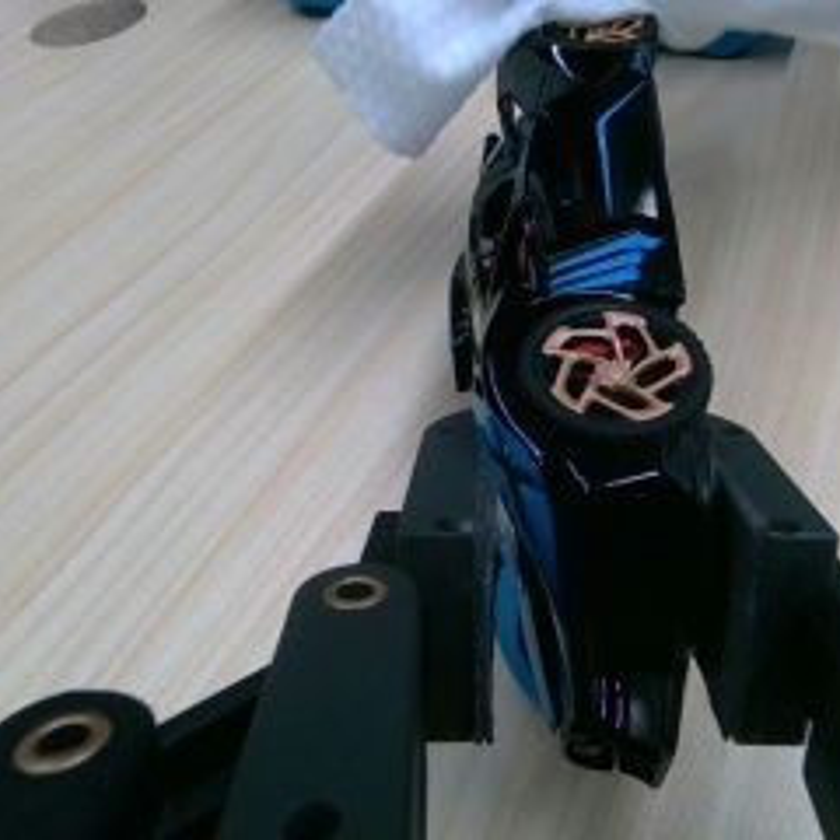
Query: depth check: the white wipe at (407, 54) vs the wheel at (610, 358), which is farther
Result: The white wipe is more distant.
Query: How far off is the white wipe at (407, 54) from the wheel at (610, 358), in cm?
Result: Around 10.0 cm.
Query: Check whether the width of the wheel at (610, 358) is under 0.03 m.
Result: yes
